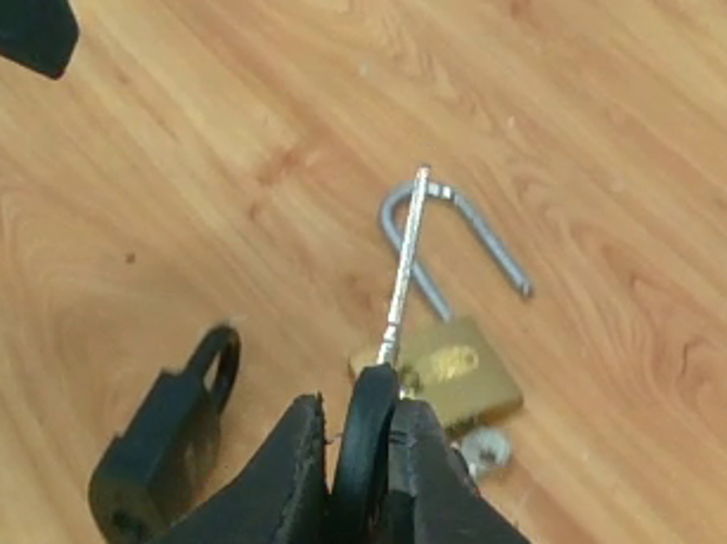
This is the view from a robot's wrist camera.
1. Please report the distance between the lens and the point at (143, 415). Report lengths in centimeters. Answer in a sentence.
Measured from the camera, the point at (143, 415) is 34 centimeters away.
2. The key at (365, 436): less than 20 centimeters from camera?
Yes.
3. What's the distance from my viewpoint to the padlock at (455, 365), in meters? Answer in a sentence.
The estimated depth of the padlock at (455, 365) from the camera is 0.40 meters.
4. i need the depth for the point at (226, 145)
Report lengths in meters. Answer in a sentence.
Relative to the camera, the point at (226, 145) sits at a depth of 0.50 meters.
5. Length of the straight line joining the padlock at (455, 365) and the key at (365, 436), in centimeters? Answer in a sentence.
A straight line from the padlock at (455, 365) to the key at (365, 436) would be 28 centimeters long.
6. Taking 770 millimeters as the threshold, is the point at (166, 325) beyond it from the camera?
No.
